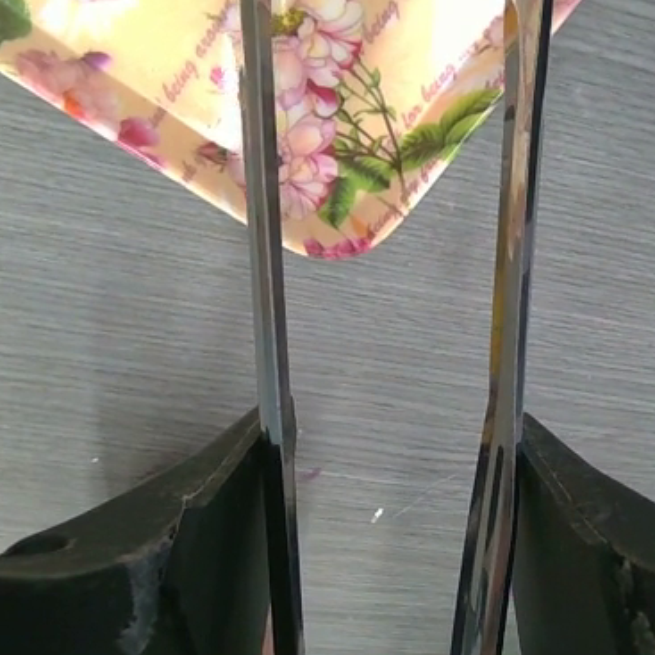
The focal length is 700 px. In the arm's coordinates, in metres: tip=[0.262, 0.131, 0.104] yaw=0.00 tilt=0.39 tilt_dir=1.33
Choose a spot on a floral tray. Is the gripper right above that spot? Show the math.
Floral tray: pixel (104, 9)
Going straight down, the gripper lands at: (371, 261)
Offset right in the picture: about -0.068 m
Offset up in the picture: about 0.076 m
Picture right, in the arm's axes = (cos(yaw), sin(yaw)) = (cos(0.00), sin(0.00)) = (1.000, 0.000)
Picture up, in the arm's axes = (-sin(yaw), cos(yaw)) = (0.000, 1.000)
Move = offset right * picture right + offset up * picture up = -0.068 * (1.000, 0.000) + 0.076 * (0.000, 1.000) = (-0.068, 0.076) m
New position = tip + move = (0.262, 0.131) + (-0.068, 0.076) = (0.194, 0.207) m
Length of the move = sqrt((-0.068)^2 + 0.076^2) = 0.102 m
Lined up (within 0.02 m)? 0.102 >= 0.02, so no
